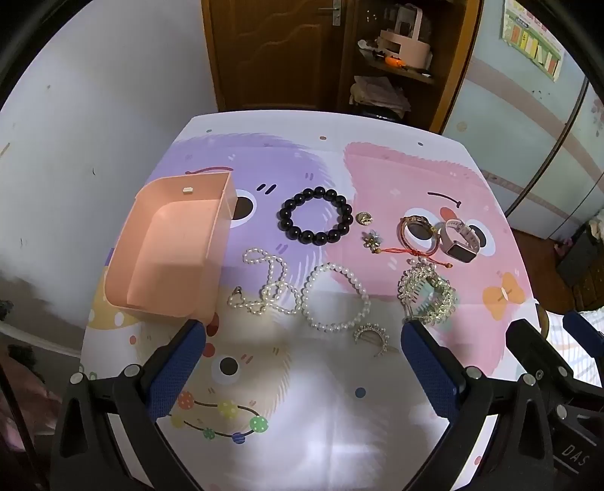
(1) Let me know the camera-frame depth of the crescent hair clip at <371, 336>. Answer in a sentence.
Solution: The crescent hair clip at <371, 336> appears at a camera distance of 21.5 cm.
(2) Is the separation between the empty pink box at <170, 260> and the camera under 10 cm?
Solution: No
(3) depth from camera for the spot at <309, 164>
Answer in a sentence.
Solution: From where the picture was taken, the spot at <309, 164> is about 33.8 cm away.
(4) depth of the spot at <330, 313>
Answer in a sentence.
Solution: The distance from the camera to the spot at <330, 313> is 22.7 cm.
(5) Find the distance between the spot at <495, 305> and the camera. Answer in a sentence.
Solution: In this image, the depth of the spot at <495, 305> is roughly 22.9 cm.
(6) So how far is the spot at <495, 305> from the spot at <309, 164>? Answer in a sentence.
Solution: Measured point to point, the spot at <495, 305> and the spot at <309, 164> are 34.5 cm apart.
